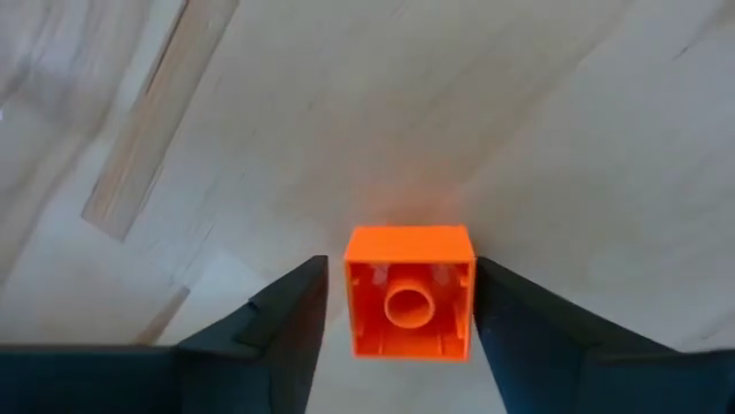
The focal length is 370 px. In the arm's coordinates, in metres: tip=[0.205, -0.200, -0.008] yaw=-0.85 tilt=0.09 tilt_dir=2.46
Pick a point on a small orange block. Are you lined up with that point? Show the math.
Small orange block: pixel (409, 263)
Spot straight below the gripper: (404, 275)
Gap right in the image ≈ 0.002 m
Gap up in the image ≈ 0.010 m
Image right, in the arm's axes = (cos(yaw), sin(yaw)) = (cos(-0.85), sin(-0.85)) = (0.660, -0.751)
Image up, in the arm's axes = (-sin(yaw), cos(yaw)) = (0.751, 0.660)
Move = gap right * image right + gap up * image up = 0.002 * (0.660, -0.751) + 0.010 * (0.751, 0.660) = (0.009, 0.005) m
Target = tip + move = (0.205, -0.200) + (0.009, 0.005) = (0.214, -0.195) m
Length of the move = sqrt(0.009^2 + 0.005^2) = 0.010 m
Lined up (within 0.02 m)? 0.010 < 0.02, so yes
